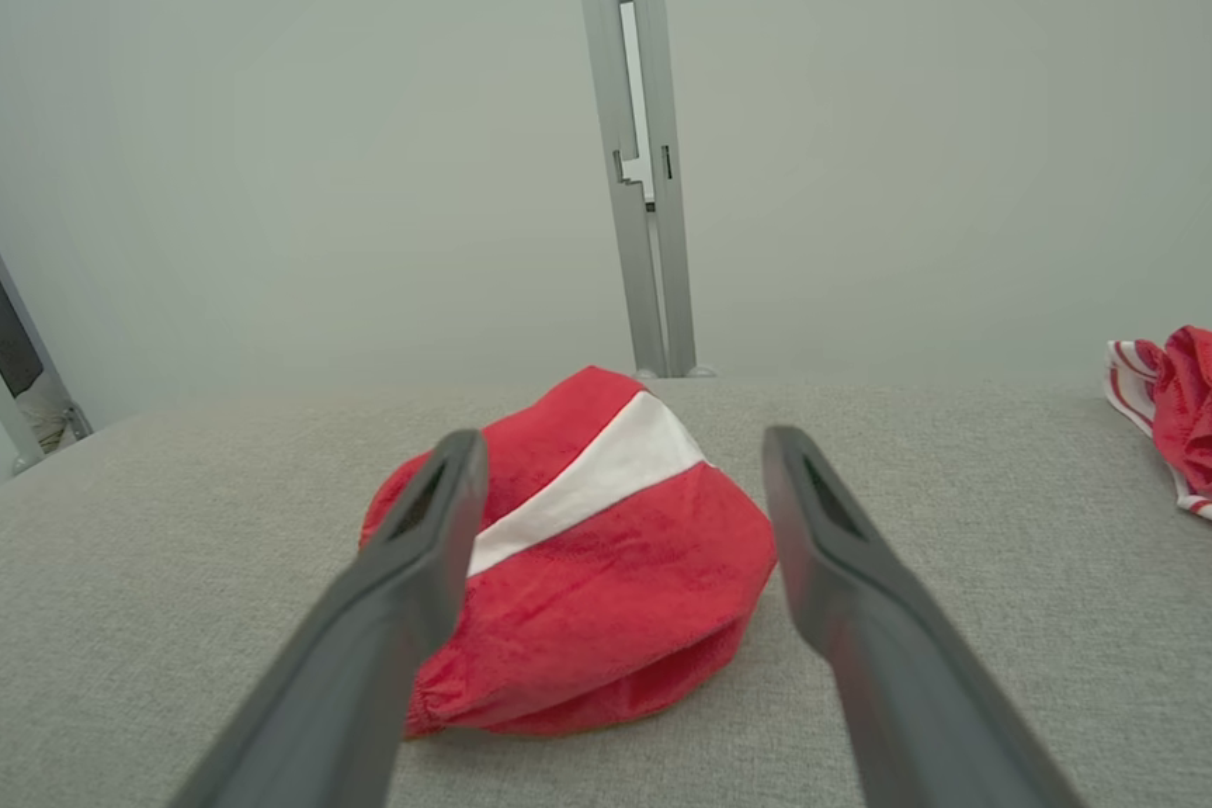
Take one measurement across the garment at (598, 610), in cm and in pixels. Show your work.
Actual size ≈ 12.6 cm
Endpoints: (565, 732), (656, 398)
Size in pixels = sqrt((656 - 565)^2 + (732 - 398)^2) = 346 px
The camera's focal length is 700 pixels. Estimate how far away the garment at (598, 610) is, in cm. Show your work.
Depth = focal length * actual size / size in pixels = 700 * 12.6 / 346 = 25.5 cm
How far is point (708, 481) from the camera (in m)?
0.262
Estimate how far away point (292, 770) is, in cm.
5.9
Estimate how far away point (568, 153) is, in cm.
78.1
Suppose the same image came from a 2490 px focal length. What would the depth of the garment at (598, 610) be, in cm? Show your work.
Depth = focal length * actual size / size in pixels = 2490 * 12.6 / 346 = 90.7 cm
